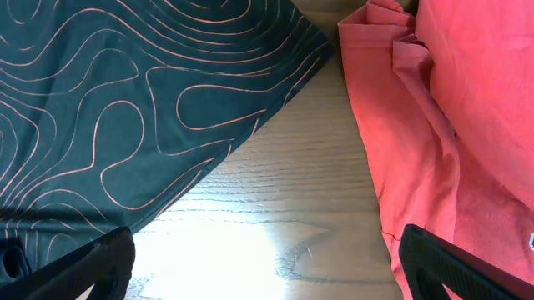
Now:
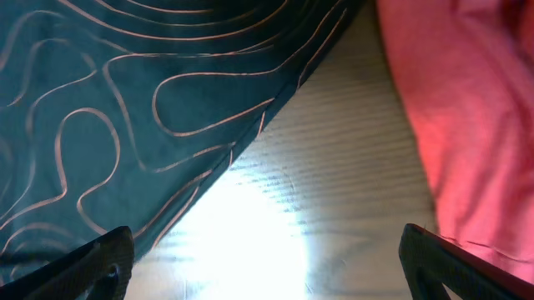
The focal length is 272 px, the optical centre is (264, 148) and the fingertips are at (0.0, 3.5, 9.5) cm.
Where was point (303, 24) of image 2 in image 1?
[291, 62]
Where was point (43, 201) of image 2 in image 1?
[73, 170]
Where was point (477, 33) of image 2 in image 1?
[405, 82]
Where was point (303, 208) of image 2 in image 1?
[279, 199]
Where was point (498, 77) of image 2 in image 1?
[420, 114]
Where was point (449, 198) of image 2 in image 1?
[389, 200]
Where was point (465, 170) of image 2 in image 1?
[400, 180]
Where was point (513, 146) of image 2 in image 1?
[432, 165]
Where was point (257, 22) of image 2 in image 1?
[260, 56]
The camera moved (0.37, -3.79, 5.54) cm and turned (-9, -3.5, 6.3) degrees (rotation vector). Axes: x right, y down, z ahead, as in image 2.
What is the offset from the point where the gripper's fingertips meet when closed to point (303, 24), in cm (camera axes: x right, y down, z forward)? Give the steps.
Match in image 1: (291, 62)
Lens distortion: small
Without the rotation = (291, 62) rotated by (9, 3.5, -6.3) degrees = (297, 8)
Shift in y = 8 - 24 = -16 px
Pixels from centre = 8 - 148 = -140 px
Depth = (focal length * move down - pixels from centre * move ahead) / shift = (272 * (-3.79) - (-140) * 5.54) / (-16) = (-1030.88 - (-775.6)) / (-16) = -255.28 / (-16) = 16.0 cm
Right of the camera = (x - centre x) * depth / focal length = (303 - 264) * 16.0 / 272 = 2.3 cm
Down from the camera = (y - centre y) * depth / focal length = (24 - 148) * 16.0 / 272 = -7.3 cm
Offset = (right, down, depth) - fingertips = (2.3, -7.3, 16.0) - (0.0, 3.5, 9.5) = (2.3, -10.8, 6.5) cm
If I closed now, would that point be between the fingertips? no
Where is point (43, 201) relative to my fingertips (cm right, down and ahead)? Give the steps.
Match in image 1: (73, 170)
Lens distortion: small
Without the rotation = (73, 170) rotated by (9, 3.5, -6.3) degrees = (99, 146)
Shift in x = 99 - 43 = 56 px
Pixels from centre = 99 - 264 = -165 px
Depth = (focal length * move right - pixels from centre * move ahead) / shift = (272 * 0.37 - (-165) * 5.54) / 56 = (100.64 - (-914.1)) / 56 = 1014.74 / 56 = 18.1 cm
Right of the camera ≈ -14.9 cm
Down from the camera ≈ 3.6 cm
Offset = (right, down, depth) - fingertips = (-14.9, 3.6, 18.1) - (0.0, 3.5, 9.5) = (-14.9, 0.1, 8.6) cm
If I closed now, would that point be between the fingertips? no
